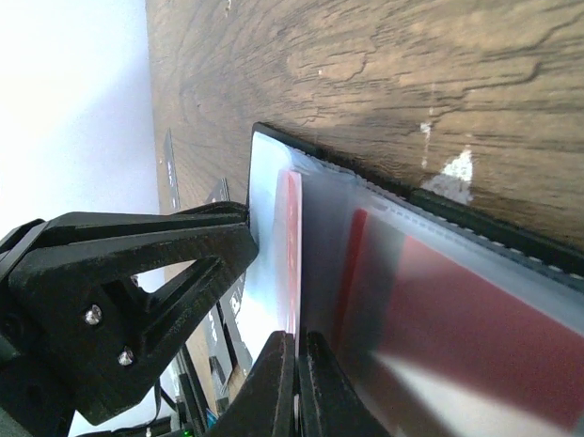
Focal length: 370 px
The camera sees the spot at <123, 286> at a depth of 16 cm.
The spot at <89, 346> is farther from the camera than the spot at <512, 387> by 6 cm.
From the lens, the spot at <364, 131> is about 10 cm away.
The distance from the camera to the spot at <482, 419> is 7 cm.
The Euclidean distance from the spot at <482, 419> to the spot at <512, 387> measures 1 cm.
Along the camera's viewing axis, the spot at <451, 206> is 7 cm out.
